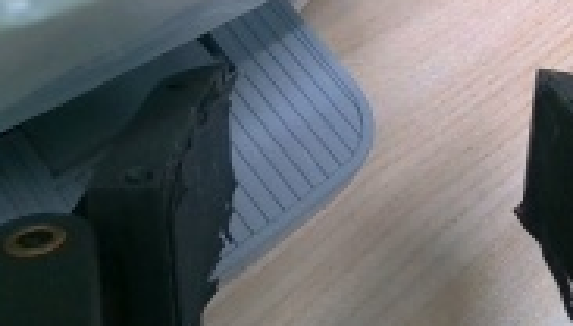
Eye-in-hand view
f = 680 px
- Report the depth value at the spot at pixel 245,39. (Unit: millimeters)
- 126 millimeters
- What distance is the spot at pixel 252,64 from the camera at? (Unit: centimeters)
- 12.4 centimeters
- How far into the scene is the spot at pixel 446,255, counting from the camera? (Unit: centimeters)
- 12.2 centimeters
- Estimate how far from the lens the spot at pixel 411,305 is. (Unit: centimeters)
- 11.7 centimeters
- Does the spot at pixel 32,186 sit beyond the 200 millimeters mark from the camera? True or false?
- false
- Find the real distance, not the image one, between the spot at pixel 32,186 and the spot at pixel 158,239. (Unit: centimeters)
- 4.2 centimeters
